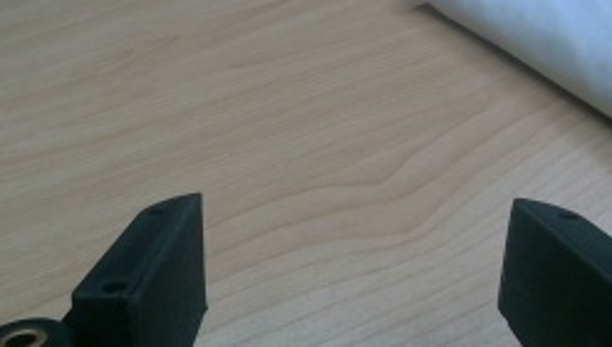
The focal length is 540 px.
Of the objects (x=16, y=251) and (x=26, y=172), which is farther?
(x=26, y=172)

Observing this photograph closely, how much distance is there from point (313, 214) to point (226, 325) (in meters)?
0.050

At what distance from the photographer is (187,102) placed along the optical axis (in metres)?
0.252

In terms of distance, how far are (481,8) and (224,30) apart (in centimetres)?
13.7

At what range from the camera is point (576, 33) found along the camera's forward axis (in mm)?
205

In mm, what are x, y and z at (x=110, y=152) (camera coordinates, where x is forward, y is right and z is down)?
(232, -85, -9)

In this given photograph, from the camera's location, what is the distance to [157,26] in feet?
1.033

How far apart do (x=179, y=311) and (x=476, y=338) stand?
94 mm

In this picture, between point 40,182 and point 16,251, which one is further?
point 40,182

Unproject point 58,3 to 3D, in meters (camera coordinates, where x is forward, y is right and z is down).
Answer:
(0.364, -0.167, -0.114)

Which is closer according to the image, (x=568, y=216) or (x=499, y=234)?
(x=568, y=216)

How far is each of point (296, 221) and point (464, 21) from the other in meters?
0.133

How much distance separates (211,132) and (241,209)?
5.1cm

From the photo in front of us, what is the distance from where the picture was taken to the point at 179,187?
8.25 inches

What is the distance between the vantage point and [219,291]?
0.560 ft

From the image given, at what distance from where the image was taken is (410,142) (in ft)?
0.686

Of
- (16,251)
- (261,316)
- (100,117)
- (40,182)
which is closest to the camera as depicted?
(261,316)

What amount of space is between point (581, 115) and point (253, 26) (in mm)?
172

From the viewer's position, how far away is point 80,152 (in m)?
0.235

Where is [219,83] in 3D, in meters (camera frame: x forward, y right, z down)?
(0.261, -0.042, -0.043)

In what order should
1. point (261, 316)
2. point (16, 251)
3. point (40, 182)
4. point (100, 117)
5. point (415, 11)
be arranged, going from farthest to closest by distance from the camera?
1. point (415, 11)
2. point (100, 117)
3. point (40, 182)
4. point (16, 251)
5. point (261, 316)

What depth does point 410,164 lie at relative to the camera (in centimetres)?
20.1

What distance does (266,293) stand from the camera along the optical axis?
167 mm
